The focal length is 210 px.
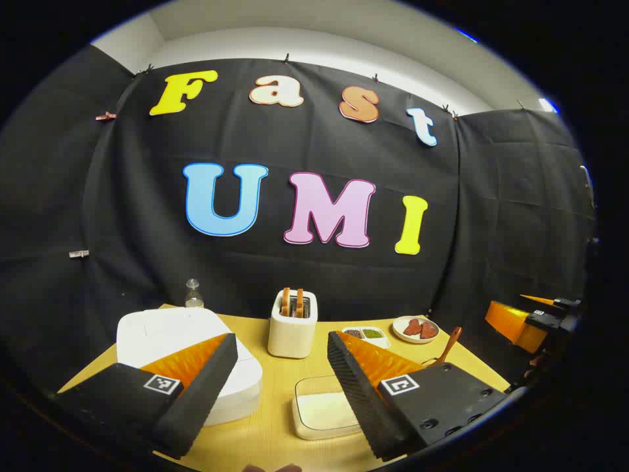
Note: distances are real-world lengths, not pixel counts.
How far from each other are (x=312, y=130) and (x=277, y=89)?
0.292 metres

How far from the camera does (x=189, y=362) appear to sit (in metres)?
0.080

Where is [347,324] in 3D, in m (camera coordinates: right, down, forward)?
(0.142, 0.387, 0.750)

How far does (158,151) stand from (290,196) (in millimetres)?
603

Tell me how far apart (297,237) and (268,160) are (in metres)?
0.355

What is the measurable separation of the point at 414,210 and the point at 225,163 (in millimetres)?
797

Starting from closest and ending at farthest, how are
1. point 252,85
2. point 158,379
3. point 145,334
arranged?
point 158,379 → point 145,334 → point 252,85

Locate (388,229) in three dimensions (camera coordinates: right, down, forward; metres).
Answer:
(0.303, -0.032, 0.820)

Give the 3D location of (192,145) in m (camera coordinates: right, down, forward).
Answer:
(-0.464, -0.416, 0.657)

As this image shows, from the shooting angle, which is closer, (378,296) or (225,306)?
(225,306)

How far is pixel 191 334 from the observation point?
345mm

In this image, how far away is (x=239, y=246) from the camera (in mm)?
740

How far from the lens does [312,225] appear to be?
2.575ft

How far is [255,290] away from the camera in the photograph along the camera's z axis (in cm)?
76.5

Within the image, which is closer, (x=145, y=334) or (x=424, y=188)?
(x=145, y=334)

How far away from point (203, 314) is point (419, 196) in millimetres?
917

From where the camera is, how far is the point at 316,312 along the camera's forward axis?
546 millimetres

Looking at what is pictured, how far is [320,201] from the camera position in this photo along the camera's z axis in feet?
2.553

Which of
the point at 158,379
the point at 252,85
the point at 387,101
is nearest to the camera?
the point at 158,379

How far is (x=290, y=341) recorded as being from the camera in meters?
0.484

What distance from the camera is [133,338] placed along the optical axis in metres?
0.255

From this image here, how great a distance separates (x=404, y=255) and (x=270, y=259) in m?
0.559
